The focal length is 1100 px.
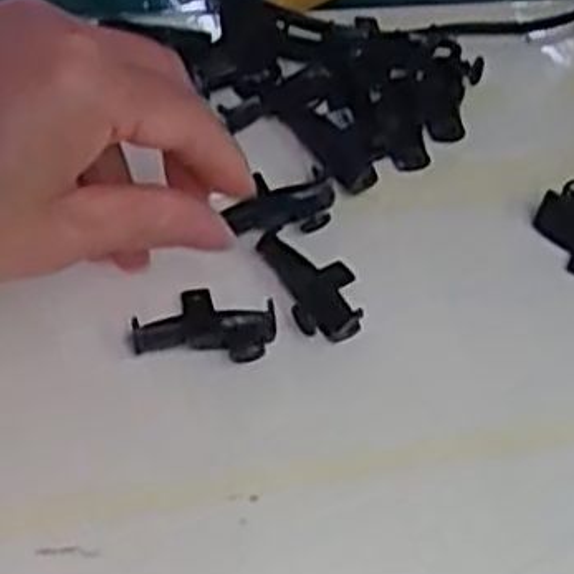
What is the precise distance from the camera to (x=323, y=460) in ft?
1.013

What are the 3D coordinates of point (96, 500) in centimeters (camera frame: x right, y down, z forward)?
(-5.1, 5.7, 29.6)

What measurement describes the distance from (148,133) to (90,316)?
0.076 m

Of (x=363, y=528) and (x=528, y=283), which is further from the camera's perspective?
(x=528, y=283)

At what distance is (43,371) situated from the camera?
1.038 feet

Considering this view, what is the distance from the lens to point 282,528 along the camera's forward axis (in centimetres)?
29.6

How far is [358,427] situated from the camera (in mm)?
316

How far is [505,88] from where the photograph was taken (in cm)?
39.8

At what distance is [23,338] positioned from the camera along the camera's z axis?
0.323m

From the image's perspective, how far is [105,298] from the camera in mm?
332

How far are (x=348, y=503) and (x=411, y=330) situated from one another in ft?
0.209

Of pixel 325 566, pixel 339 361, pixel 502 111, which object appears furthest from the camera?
pixel 502 111

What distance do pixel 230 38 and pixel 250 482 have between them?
0.171 meters

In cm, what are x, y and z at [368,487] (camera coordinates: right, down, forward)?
(2.2, 5.5, 30.6)

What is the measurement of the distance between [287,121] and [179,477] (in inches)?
5.52

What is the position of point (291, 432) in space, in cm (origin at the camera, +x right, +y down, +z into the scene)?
(0.1, 4.1, 31.2)

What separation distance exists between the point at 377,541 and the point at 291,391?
1.99 inches

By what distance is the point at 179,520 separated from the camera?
0.293 m

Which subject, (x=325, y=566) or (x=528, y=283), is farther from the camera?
(x=528, y=283)

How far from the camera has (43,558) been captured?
11.14 inches

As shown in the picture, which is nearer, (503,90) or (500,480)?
(500,480)

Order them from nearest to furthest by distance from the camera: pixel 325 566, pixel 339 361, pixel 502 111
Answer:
pixel 325 566 → pixel 339 361 → pixel 502 111

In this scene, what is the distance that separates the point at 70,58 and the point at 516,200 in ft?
0.573
